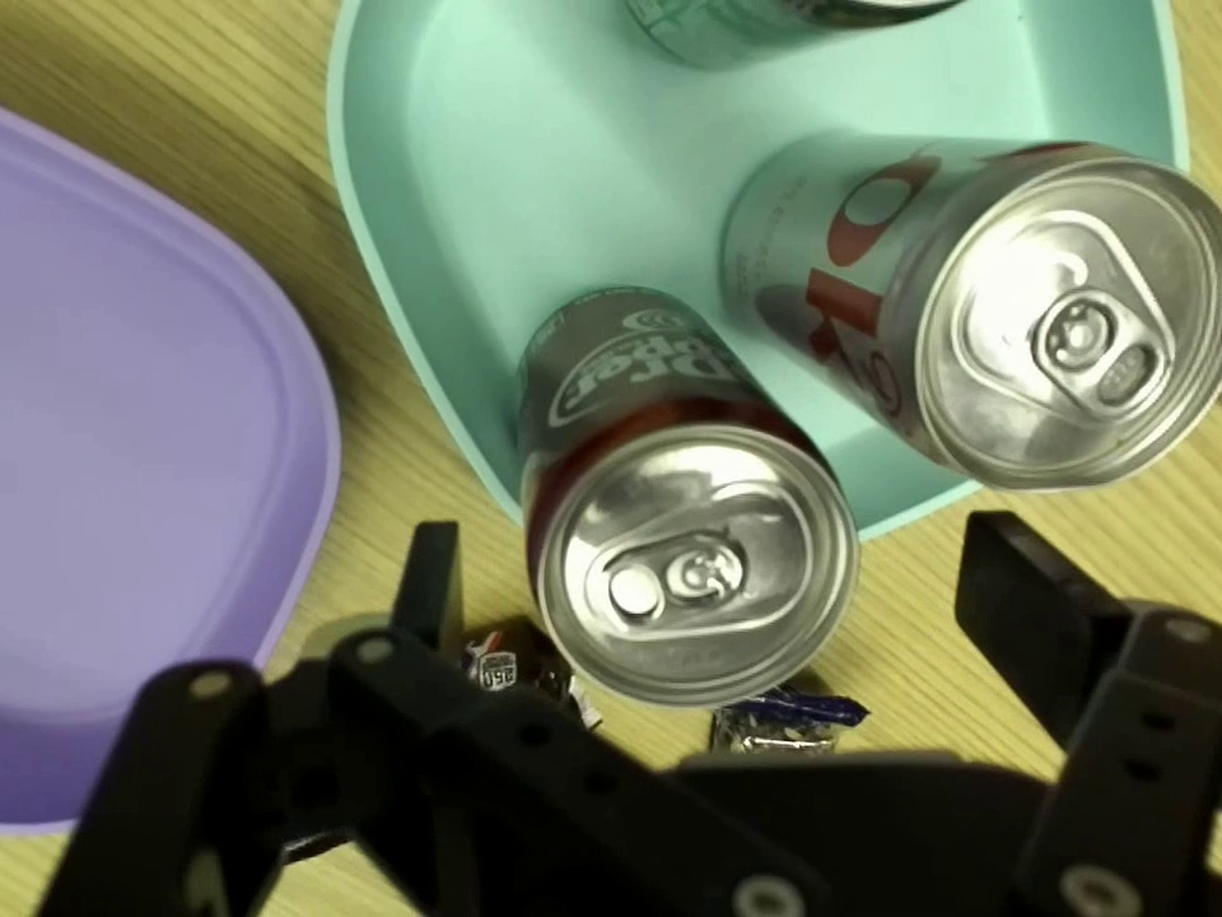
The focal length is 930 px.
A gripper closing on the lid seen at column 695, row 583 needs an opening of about 2 inches.
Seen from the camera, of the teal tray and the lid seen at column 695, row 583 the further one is the teal tray.
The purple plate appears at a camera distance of 10 inches.
